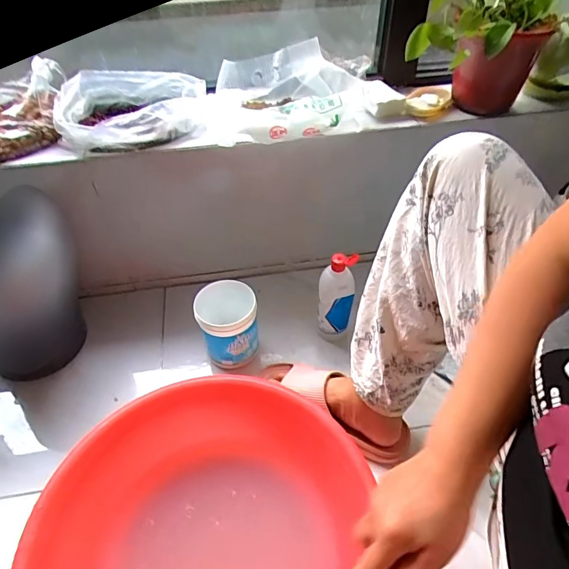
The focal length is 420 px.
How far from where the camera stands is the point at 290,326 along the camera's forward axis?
857 mm

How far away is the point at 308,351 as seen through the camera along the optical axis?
0.828 meters

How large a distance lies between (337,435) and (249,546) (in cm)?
20.0

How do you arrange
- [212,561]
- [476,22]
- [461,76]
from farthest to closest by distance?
[461,76], [476,22], [212,561]

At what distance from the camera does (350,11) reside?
91.4cm

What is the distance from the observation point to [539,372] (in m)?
0.244

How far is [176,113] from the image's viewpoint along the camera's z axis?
742 millimetres

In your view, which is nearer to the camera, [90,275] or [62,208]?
[62,208]

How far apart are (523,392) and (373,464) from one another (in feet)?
1.276

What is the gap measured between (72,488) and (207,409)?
0.632 feet

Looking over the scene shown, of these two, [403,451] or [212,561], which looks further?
[403,451]

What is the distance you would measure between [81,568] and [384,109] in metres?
0.818

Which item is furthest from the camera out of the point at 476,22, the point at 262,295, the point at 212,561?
the point at 262,295

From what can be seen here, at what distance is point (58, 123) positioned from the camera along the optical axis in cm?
71.7

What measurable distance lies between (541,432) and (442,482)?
0.127 m

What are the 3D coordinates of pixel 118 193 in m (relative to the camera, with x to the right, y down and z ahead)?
(-0.314, -0.172, 0.803)

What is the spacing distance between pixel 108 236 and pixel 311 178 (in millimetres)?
432

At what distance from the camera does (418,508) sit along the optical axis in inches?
13.51

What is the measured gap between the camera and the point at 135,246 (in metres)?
0.908

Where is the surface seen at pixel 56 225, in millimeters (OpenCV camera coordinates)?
(-444, -115, 828)

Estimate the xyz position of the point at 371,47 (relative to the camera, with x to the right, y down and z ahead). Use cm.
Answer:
(17.9, -48.8, 87.7)

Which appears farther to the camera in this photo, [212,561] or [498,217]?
[212,561]

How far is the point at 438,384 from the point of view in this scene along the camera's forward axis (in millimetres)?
762
